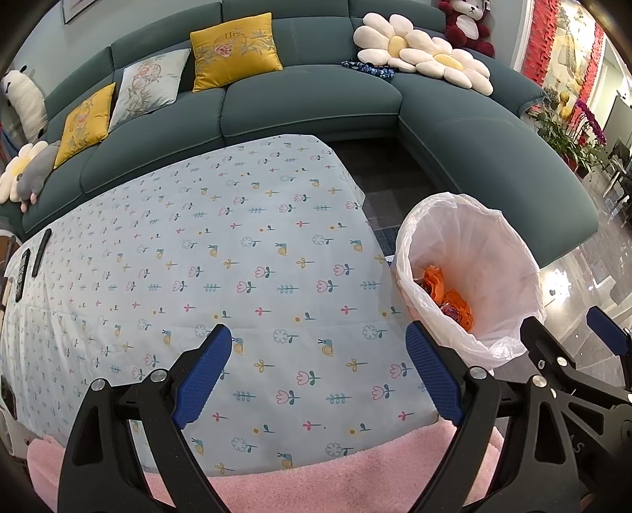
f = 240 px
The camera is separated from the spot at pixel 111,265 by 309 millimetres.
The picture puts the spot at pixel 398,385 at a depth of 221 millimetres.
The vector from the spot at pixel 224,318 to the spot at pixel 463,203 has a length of 379 millimetres.
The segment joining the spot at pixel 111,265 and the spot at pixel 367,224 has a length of 432 millimetres.
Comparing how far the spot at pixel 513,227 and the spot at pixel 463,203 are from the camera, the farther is the spot at pixel 513,227.
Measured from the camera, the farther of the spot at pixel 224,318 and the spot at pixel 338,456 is the spot at pixel 224,318.
